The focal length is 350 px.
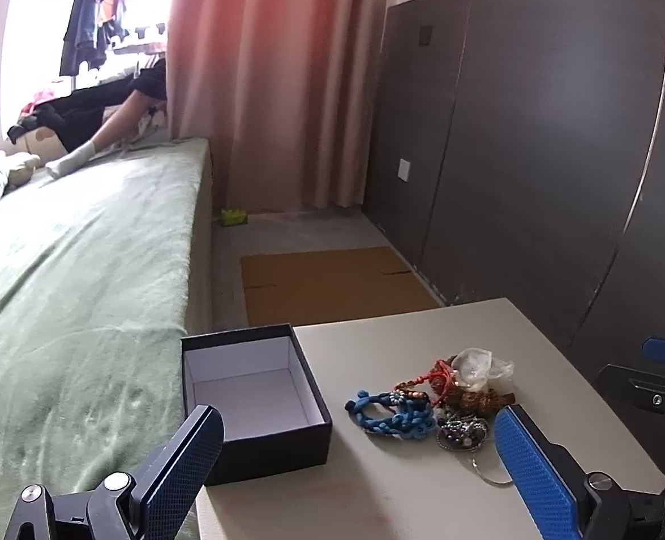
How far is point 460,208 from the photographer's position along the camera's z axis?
110.8 centimetres

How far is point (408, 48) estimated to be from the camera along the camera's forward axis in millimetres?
1275

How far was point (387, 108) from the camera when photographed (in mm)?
1518

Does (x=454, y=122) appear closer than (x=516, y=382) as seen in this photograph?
No

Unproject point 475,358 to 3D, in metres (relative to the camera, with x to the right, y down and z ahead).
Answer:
(0.146, 0.089, 0.329)

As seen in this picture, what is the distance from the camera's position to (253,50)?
130.2 cm

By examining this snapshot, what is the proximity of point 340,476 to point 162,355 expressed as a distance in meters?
0.228

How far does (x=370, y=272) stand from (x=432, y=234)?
285mm

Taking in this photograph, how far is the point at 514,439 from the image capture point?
8.4 cm

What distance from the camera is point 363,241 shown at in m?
1.628

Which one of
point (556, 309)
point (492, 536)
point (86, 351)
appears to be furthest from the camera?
point (556, 309)

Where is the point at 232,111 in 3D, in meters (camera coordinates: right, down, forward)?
(-0.470, -0.746, 1.460)

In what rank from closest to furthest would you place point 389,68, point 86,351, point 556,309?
1. point 86,351
2. point 556,309
3. point 389,68

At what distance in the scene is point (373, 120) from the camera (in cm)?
166.8

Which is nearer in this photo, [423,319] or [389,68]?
[423,319]

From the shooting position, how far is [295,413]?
0.949 ft

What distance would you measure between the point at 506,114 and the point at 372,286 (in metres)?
0.770

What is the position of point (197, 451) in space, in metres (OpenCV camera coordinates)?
(-0.039, 0.050, 0.084)

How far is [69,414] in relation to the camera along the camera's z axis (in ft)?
0.819

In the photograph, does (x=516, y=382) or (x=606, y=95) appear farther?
(x=606, y=95)

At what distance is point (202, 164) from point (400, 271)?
0.870 m

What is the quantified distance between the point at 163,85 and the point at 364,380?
1.594 metres

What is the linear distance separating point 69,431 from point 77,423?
0.039ft
